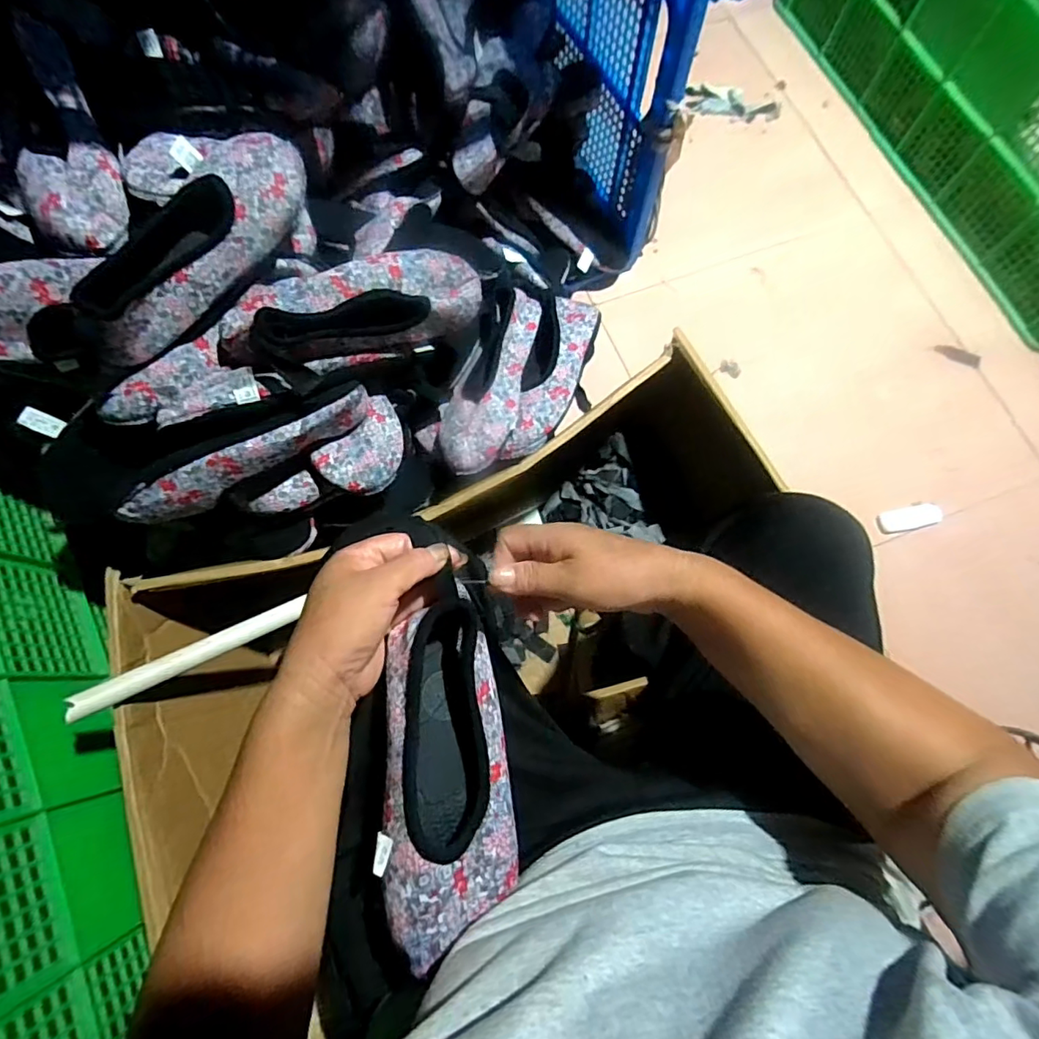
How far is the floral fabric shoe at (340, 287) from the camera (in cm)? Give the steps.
Edges: (219, 326), (480, 287)
Physical size parallel to the image plane: about 26.6 cm
Size in pixels = sqrt((480 - 219)^2 + (326 - 287)^2) = 264 px
Focal length: about 540 px
Distance from the camera = focal length * physical size / size in pixels = 540 * 26.6 / 264 = 54.4 cm
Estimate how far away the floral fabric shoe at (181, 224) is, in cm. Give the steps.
Edges: (290, 143), (91, 350)
Physical size parallel to the image plane: about 26.4 cm
Size in pixels = sqrt((290 - 91)^2 + (350 - 143)^2) = 287 px
Distance from the camera = focal length * physical size / size in pixels = 540 * 26.4 / 287 = 49.7 cm
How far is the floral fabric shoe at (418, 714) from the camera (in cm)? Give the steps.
Edges: (452, 576), (452, 944)
Physical size parallel to the image plane: about 24.6 cm
Size in pixels = 944 - 576 = 368 px
Distance from the camera = focal length * physical size / size in pixels = 540 * 24.6 / 368 = 36.1 cm
